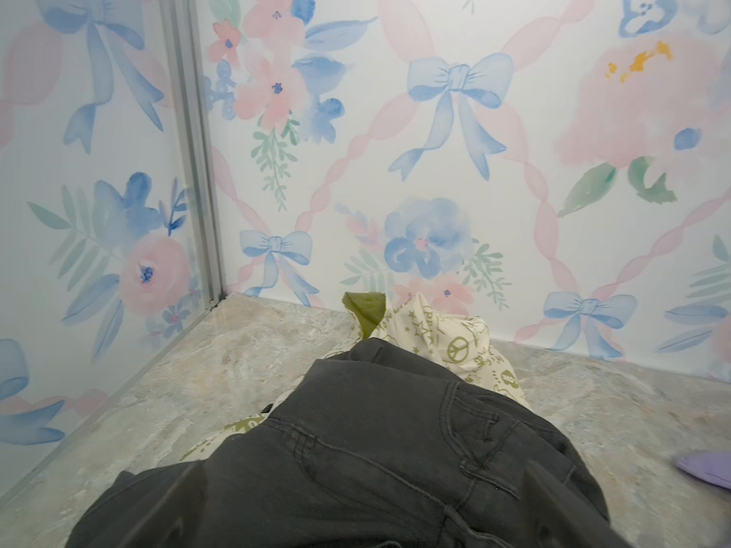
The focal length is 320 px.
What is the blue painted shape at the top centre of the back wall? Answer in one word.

Bow

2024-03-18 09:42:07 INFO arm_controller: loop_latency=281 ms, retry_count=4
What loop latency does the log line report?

The log line reports a loop latency of 281 ms.

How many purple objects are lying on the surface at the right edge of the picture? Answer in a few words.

Just one

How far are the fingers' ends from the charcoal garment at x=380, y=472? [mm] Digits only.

165

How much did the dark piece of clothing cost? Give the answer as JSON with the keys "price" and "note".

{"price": null, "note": "The photo does not show what it cost, so I can't tell."}

